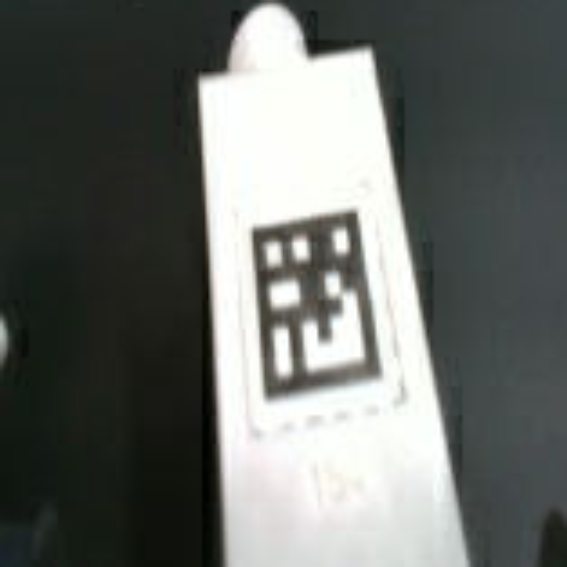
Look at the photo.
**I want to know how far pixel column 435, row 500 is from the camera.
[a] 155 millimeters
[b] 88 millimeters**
b

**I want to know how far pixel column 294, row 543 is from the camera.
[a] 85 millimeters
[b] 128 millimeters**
a

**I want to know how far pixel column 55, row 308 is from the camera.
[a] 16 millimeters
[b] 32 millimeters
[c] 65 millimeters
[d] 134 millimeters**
d

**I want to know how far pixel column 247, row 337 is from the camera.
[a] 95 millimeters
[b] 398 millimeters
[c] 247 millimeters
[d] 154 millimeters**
a

